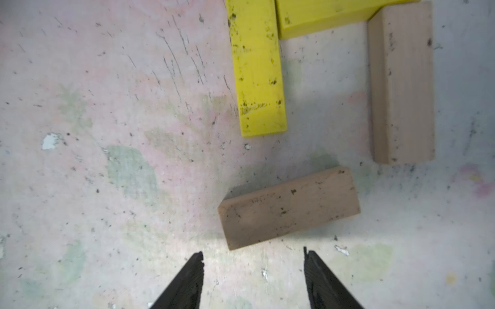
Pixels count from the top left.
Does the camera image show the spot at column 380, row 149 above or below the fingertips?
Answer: above
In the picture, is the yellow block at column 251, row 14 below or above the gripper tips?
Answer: above
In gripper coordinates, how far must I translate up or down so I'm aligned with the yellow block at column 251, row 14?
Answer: 4.5 inches up
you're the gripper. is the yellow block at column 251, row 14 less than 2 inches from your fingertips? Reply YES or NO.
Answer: NO
